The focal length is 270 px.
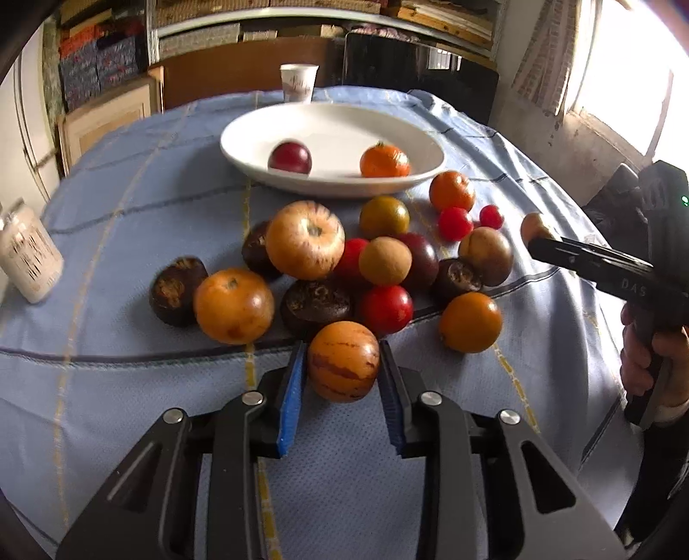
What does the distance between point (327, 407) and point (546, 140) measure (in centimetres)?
168.8

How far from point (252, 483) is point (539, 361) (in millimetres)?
197

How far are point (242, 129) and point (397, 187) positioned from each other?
0.691ft

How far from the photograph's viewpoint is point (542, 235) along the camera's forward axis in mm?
160

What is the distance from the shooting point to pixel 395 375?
0.290 ft

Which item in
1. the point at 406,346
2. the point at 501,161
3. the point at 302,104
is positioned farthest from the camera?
the point at 501,161

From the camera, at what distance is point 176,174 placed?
24.9 centimetres

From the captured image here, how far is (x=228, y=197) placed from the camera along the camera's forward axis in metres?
0.225

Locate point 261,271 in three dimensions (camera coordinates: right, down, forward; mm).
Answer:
(-52, -8, 168)

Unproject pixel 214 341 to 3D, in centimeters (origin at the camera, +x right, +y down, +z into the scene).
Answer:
(-7.5, 3.4, 14.3)

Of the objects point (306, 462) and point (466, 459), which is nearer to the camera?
point (466, 459)

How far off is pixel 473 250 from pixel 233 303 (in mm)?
160

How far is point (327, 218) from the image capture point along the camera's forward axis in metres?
0.148

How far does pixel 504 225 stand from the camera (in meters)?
0.250

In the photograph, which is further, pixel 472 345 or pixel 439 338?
pixel 439 338

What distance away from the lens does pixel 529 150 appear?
1123 millimetres

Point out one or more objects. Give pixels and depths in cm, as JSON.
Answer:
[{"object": "striped orange round fruit", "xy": [343, 361], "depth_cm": 10.0}]

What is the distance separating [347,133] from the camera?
331 millimetres
